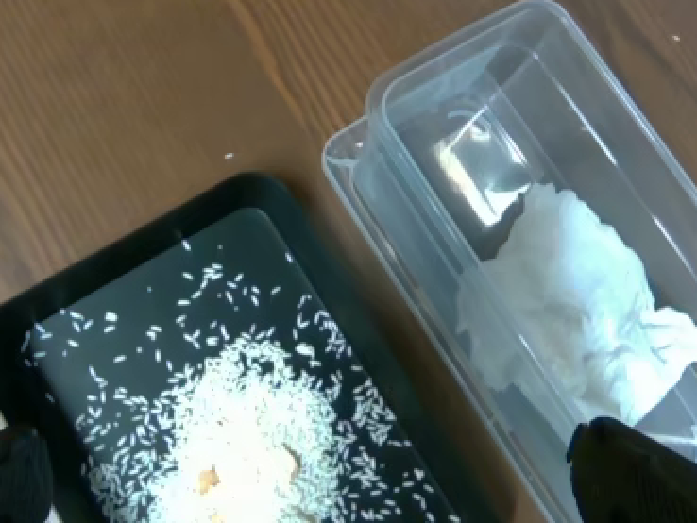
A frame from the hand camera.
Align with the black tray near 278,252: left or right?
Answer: left
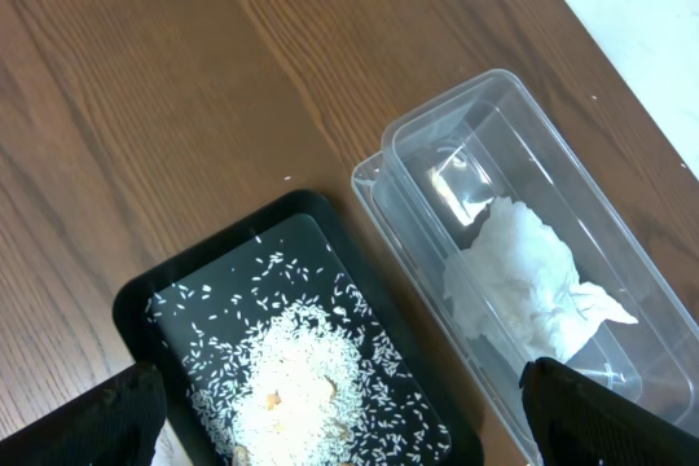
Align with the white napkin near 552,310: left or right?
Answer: right
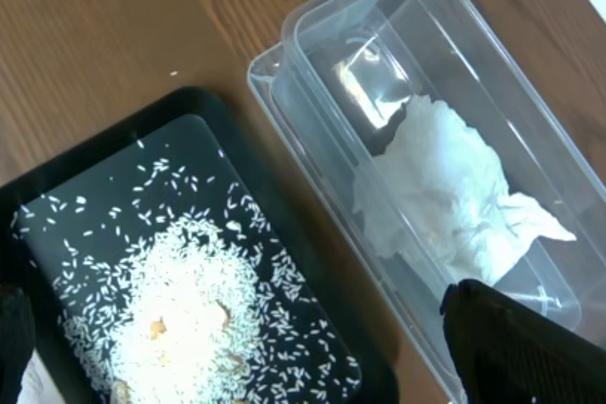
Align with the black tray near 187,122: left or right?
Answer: left
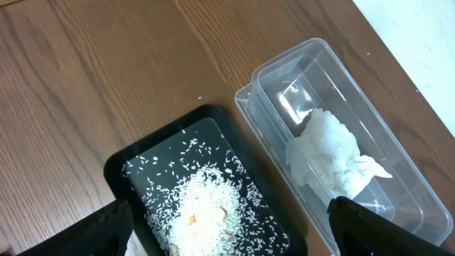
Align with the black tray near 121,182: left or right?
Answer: left
